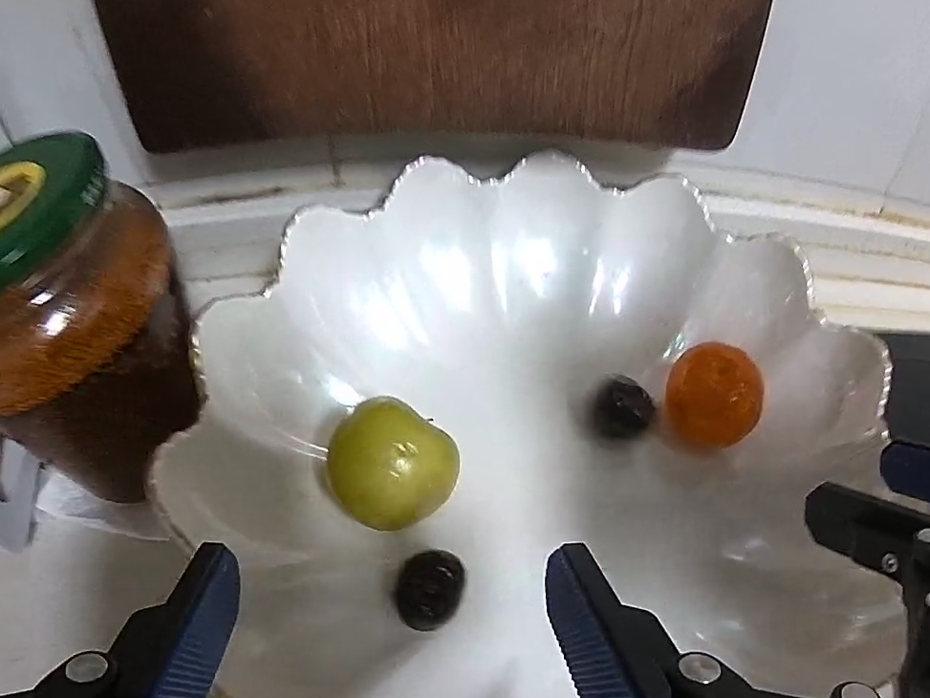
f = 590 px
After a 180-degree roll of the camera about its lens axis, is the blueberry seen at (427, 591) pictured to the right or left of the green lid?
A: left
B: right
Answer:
A
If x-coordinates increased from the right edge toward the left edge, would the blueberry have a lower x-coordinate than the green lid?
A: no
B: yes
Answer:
B
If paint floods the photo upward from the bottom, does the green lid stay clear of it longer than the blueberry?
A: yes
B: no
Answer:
A
